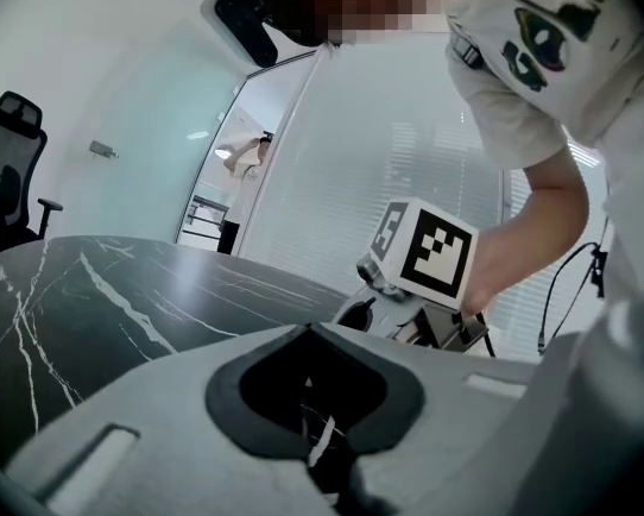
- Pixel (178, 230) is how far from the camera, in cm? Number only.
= 138.1
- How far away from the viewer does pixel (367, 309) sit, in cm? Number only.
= 19.2
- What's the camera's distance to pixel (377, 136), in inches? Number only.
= 28.0
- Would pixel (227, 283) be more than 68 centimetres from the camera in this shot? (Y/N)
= N
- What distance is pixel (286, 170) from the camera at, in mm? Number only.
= 888
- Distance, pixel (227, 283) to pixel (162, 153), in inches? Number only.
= 61.4
